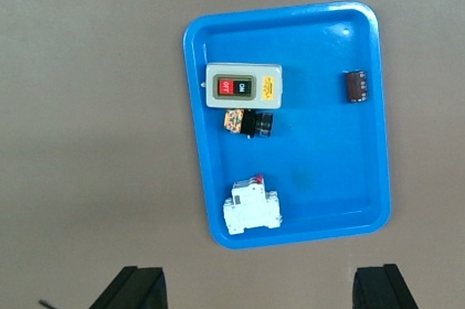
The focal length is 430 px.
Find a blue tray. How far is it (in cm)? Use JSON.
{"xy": [324, 161], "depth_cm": 63.6}
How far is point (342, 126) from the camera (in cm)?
62.8
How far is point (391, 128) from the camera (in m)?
0.63
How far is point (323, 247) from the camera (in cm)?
66.2
